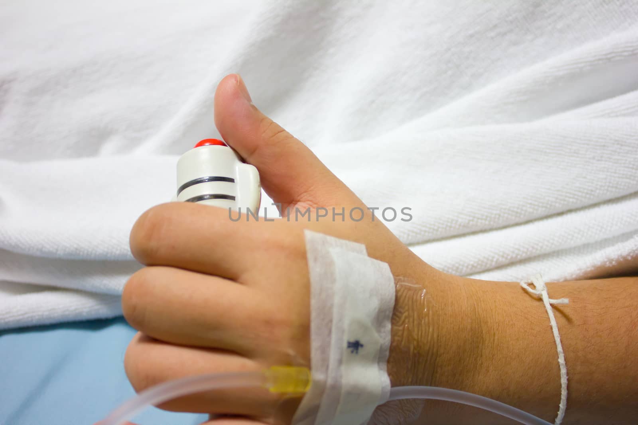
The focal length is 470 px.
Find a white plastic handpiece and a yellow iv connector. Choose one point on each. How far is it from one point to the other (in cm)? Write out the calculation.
White plastic handpiece: pixel (217, 178), depth ≈ 22.1 cm
Yellow iv connector: pixel (288, 379), depth ≈ 18.2 cm
Difference in the image plane ≈ 8.9 cm
Depth difference = 22.1 − 18.2 = 3.9 cm
Straight-line distance = √(difference in the image plane² + depth difference²) = √(8.9² + 3.9²) = 9.7 cm
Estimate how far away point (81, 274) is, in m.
0.297
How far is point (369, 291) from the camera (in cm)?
19.9
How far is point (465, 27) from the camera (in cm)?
32.5
